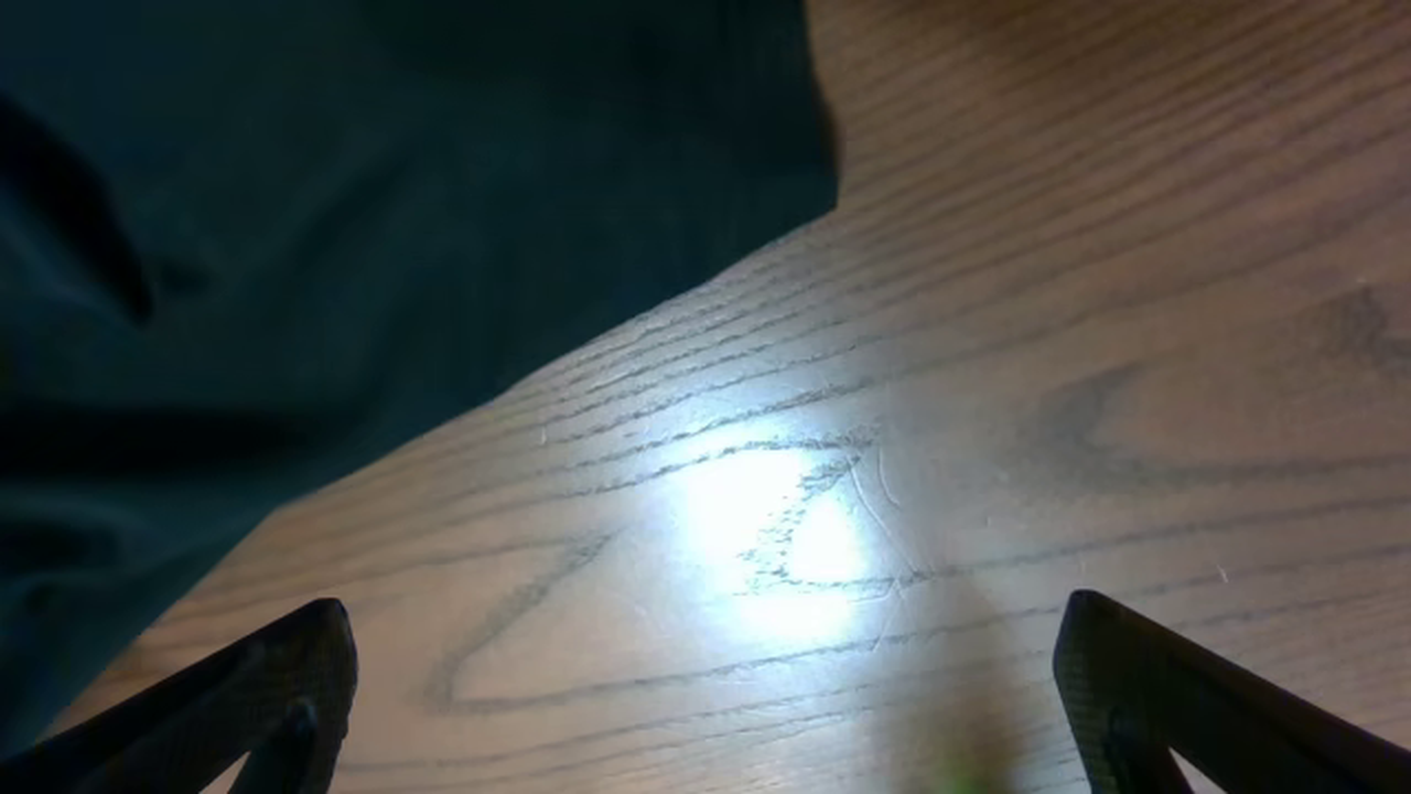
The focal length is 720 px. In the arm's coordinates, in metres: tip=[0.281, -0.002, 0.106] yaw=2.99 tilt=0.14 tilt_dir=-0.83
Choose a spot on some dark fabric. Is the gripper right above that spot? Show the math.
Dark fabric: pixel (349, 197)
Going straight down, the gripper lands at: (746, 374)
Error right in the picture ~ -0.111 m
Error up in the picture ~ 0.050 m
Picture right, in the arm's axes = (cos(yaw), sin(yaw)) = (cos(2.99), sin(2.99)) = (-0.989, 0.151)
Picture up, in the arm's axes = (-sin(yaw), cos(yaw)) = (-0.151, -0.989)
Move = error right * picture right + error up * picture up = -0.111 * (-0.989, 0.151) + 0.050 * (-0.151, -0.989) = (0.102, -0.066) m
Goal = tip + move = (0.281, -0.002) + (0.102, -0.066) = (0.383, -0.068) m
Distance to move = sqrt(0.102**2 + (-0.066)**2) = 0.121 m
Lined up (within 0.02 m)? 0.121 >= 0.02, so no
